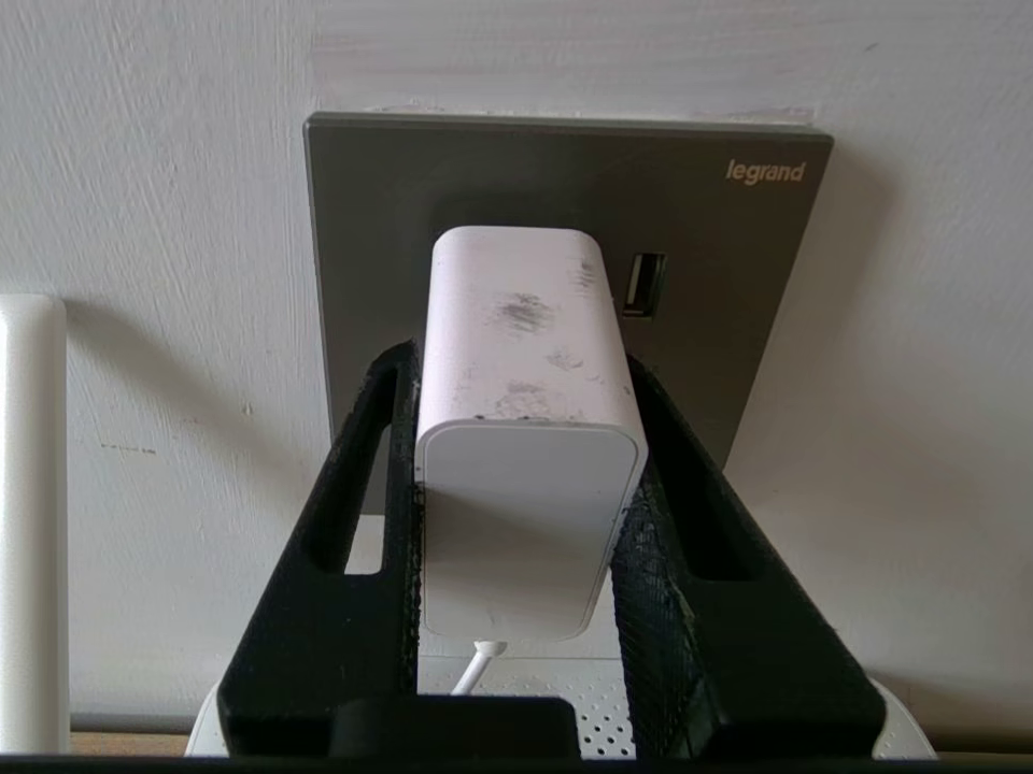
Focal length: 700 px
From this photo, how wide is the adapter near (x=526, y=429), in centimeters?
roughly 3.0 centimeters
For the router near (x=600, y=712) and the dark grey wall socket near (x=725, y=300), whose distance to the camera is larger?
the router
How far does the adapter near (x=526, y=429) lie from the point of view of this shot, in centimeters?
roughly 9.0 centimeters
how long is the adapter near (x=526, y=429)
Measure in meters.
roughly 0.072 meters
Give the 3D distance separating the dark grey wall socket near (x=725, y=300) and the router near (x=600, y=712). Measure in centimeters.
roughly 13.0 centimeters
